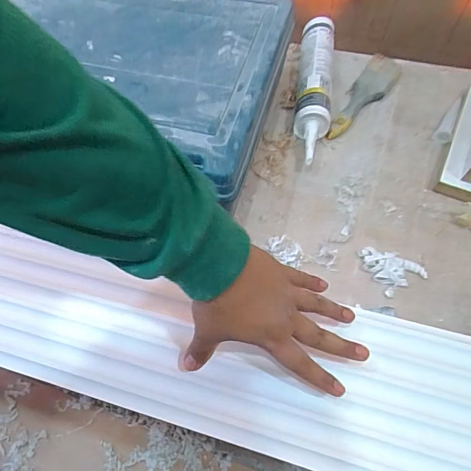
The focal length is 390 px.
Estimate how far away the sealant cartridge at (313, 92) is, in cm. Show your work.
Edge pixels: (322, 17), (308, 166)
Actual size across the view ≈ 22.0 cm
Apparent size = √((322 - 308)² + (166 - 17)²) = 150 px
Distance = focal length · actual size / apparent size = 390 · 22.0 / 150 = 57.2 cm
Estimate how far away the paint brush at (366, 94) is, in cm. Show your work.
Edge pixels: (391, 59), (332, 140)
Actual size across the view ≈ 15.2 cm
Apparent size = √((391 - 332)² + (140 - 59)²) = 100 px
Distance = focal length · actual size / apparent size = 390 · 15.2 / 100 = 59.3 cm
